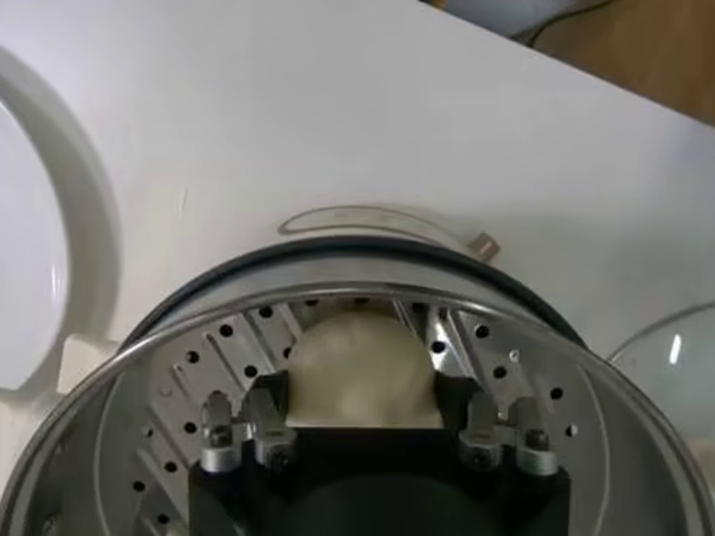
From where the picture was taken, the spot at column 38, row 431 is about 161 millimeters away.
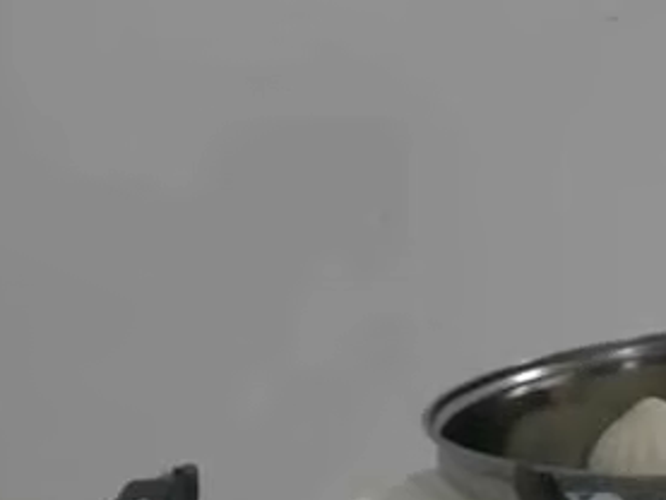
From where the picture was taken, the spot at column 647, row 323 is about 693 millimeters away.
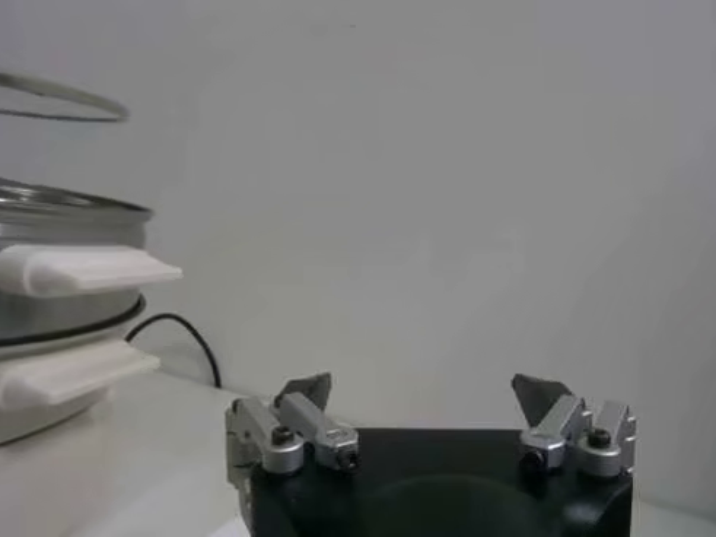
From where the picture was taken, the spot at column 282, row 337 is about 605 millimeters away.
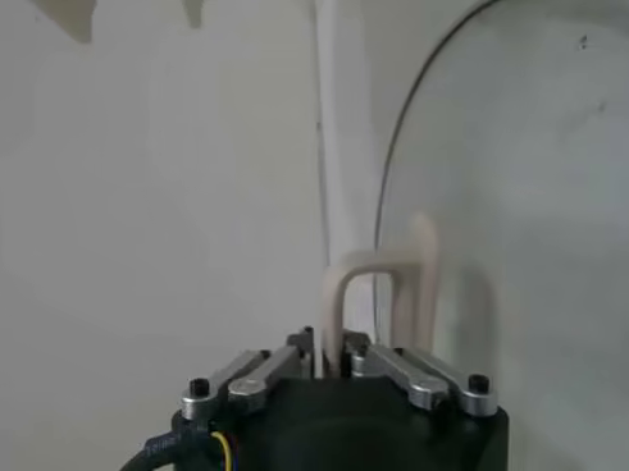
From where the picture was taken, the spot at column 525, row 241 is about 174 millimeters away.
